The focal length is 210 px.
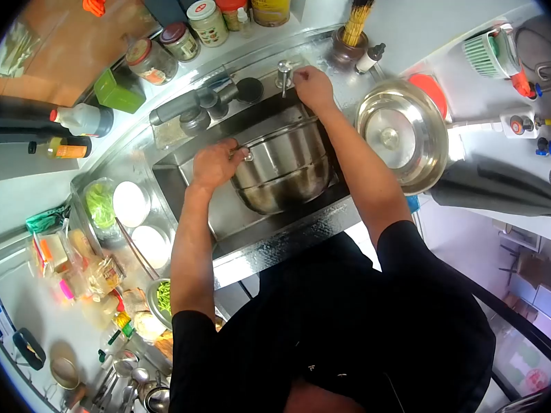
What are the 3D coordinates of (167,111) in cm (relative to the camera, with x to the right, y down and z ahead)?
(-15.6, -13.5, 25.3)

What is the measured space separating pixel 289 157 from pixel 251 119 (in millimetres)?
323

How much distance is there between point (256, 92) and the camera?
533 mm

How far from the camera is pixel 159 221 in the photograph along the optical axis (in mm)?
603

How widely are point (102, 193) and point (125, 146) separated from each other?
0.604 feet

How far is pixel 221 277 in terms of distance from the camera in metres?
0.64

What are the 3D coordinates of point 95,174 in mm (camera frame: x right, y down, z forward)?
(-730, -124, 617)

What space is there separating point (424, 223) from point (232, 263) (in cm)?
157.6

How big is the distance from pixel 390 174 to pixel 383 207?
2.43 inches

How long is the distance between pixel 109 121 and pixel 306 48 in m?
0.63

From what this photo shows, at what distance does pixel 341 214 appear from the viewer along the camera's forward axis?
0.62 m

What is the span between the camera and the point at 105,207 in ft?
1.63

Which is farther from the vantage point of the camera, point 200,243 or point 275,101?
point 275,101

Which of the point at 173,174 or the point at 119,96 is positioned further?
the point at 173,174

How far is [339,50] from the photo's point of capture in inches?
18.11

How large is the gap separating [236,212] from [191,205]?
42.9 cm

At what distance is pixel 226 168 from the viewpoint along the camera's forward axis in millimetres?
410

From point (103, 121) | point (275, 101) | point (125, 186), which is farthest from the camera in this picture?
point (275, 101)

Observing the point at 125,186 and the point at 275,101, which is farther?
the point at 275,101

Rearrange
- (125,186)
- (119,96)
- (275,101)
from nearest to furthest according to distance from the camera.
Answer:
(119,96)
(125,186)
(275,101)

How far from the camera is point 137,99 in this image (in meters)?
0.42

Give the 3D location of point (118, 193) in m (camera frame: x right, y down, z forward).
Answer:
(-0.485, -0.037, 0.517)

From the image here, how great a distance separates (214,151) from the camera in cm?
40.2
